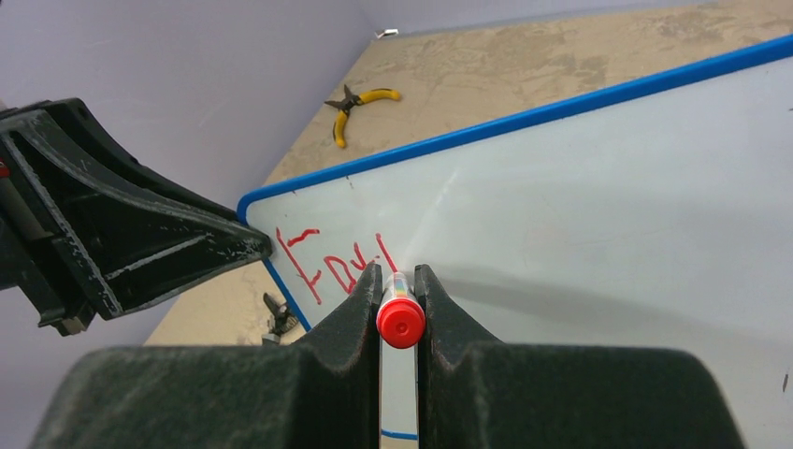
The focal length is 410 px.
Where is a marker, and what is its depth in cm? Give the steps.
Location: (400, 313)
Opposite edges: (376, 323), (417, 302)
Span in the image = √((417 − 376)² + (323 − 302)²) = 46 px
Real span ≈ 1.1 cm
Distance from the camera = focal length × real span / span in the image = 410 × 1.1 / 46 = 9.8 cm
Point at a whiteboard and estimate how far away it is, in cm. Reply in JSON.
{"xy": [590, 212], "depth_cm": 16.1}
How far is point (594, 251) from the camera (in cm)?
16.9
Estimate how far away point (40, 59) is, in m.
0.442
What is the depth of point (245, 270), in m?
0.545
